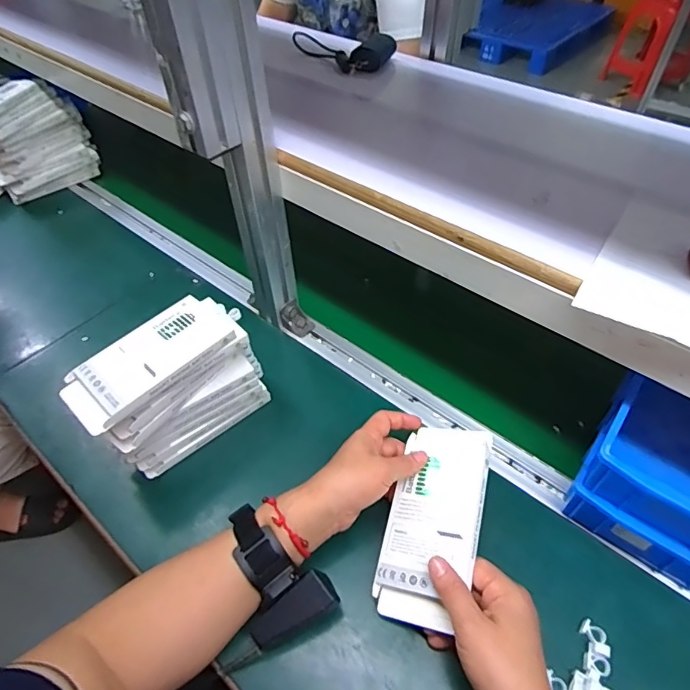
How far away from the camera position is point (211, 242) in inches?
45.46

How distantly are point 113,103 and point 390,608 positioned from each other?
1038 mm

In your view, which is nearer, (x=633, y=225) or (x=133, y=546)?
(x=633, y=225)

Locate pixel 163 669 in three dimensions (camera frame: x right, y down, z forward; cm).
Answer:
(-13.5, 24.1, 35.7)

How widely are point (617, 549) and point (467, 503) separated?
6.09 inches

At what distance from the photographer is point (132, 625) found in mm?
359

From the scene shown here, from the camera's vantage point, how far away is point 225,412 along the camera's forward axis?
51.4cm

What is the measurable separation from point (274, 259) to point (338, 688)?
420 mm

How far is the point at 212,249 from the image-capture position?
3.815 ft

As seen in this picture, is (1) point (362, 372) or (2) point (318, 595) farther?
(1) point (362, 372)

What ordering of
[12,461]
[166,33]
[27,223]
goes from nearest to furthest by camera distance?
1. [166,33]
2. [27,223]
3. [12,461]

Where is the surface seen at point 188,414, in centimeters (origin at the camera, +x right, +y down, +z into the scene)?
(-15.8, 7.0, 48.5)

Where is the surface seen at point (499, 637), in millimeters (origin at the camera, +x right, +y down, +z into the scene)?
(106, 201, 329)

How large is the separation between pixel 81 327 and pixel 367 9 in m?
0.919

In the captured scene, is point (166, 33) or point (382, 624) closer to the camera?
point (166, 33)

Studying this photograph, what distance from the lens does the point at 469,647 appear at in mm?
332

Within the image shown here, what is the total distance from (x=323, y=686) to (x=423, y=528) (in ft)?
0.476

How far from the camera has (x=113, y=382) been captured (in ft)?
1.410

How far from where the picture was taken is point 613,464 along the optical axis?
36.9 centimetres

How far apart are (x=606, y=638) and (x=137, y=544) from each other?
1.474 ft

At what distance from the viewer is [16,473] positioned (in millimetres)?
1061

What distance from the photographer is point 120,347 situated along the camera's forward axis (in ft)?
1.506

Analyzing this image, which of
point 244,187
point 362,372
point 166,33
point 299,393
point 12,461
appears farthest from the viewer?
point 12,461
